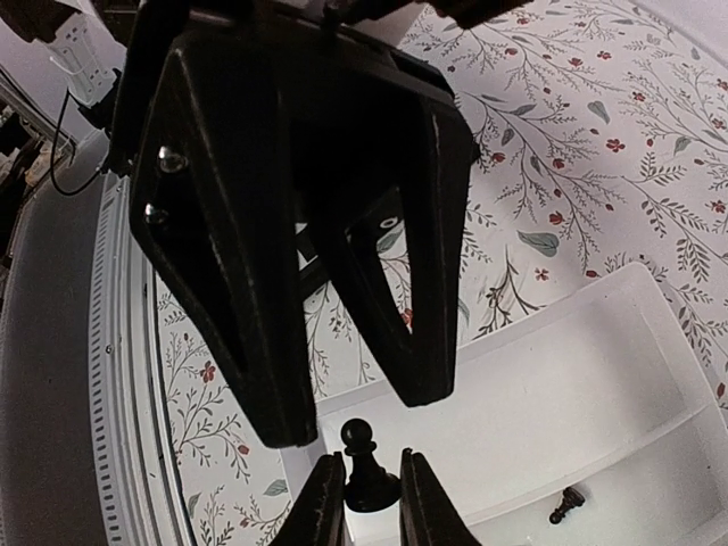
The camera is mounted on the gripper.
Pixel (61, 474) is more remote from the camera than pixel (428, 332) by 23 cm.
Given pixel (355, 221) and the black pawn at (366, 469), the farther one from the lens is pixel (355, 221).
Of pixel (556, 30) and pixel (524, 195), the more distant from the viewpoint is pixel (556, 30).
